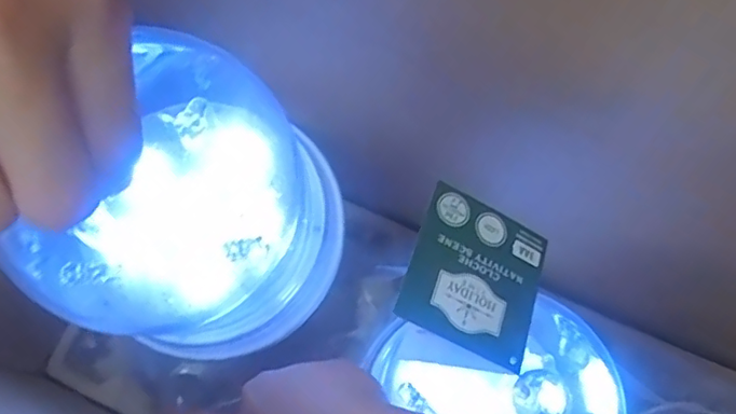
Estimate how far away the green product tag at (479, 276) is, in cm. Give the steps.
Opposite edges: (439, 181), (518, 373)
True size ≈ 9.5 cm
Size in pixels = √((518 - 439)² + (373 - 181)²) = 208 px
Focal length ≈ 610 px
Depth = focal length · true size / size in pixels = 610 · 9.5 / 208 = 27.9 cm
